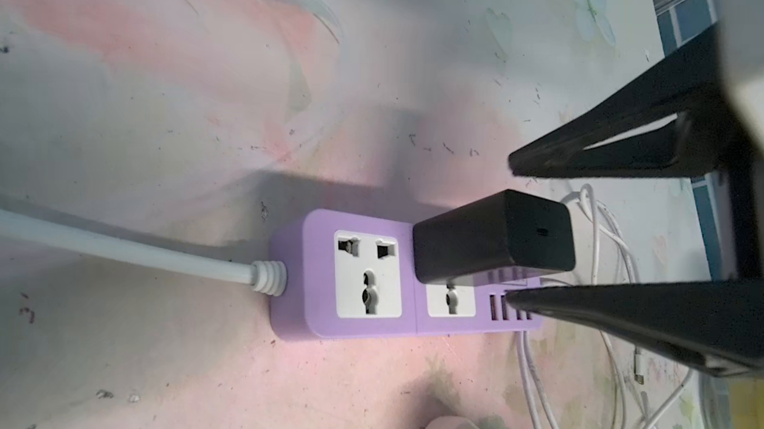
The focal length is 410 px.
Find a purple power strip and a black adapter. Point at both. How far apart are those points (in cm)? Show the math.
Purple power strip: pixel (303, 313), depth ≈ 15.2 cm
Black adapter: pixel (498, 240), depth ≈ 15.2 cm
Offset in the image plane ≈ 7.7 cm
Depth offset = 15.2 − 15.2 = 0.0 cm
Distance = √(offset in the image plane² + depth offset²) = √(7.7² + 0.0²) = 7.7 cm
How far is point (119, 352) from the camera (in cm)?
14.0
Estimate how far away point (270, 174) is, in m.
0.181
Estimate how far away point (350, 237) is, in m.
0.170
